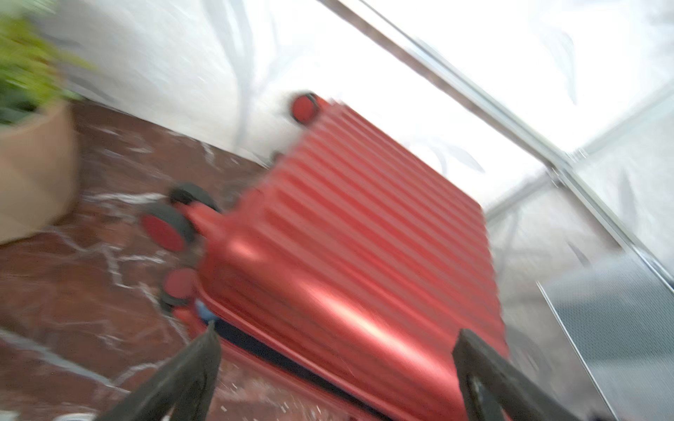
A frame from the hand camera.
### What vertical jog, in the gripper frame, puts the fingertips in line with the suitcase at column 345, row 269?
The gripper should go 7.4 centimetres down.

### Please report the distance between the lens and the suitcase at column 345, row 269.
I'd estimate 24.4 centimetres.

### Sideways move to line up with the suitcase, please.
Close to 1.0 centimetres right.

